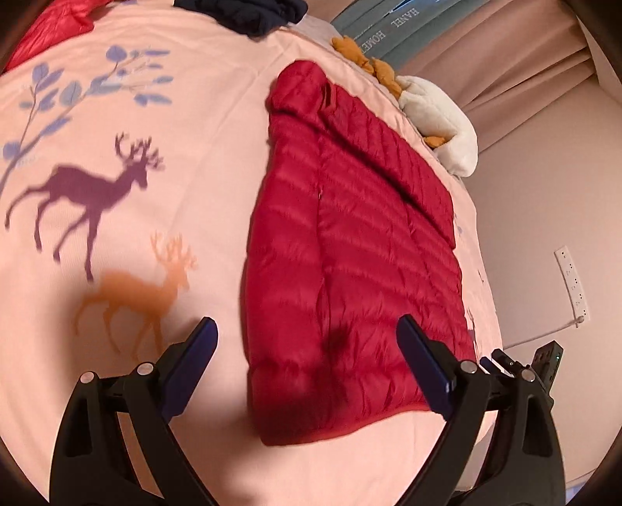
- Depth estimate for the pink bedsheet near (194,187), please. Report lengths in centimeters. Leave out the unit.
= 15.2
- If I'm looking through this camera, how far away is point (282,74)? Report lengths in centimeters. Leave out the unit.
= 28.3
